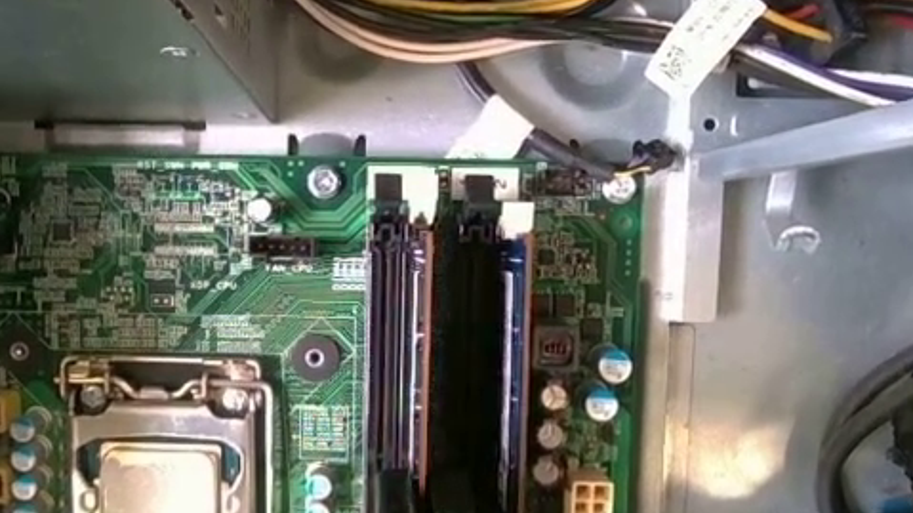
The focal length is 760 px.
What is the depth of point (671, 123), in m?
0.19
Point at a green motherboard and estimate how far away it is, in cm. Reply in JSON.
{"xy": [46, 378], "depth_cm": 19.0}
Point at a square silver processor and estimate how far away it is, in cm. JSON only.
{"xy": [161, 491], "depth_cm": 18.7}
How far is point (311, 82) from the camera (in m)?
0.19
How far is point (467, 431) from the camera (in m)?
0.16
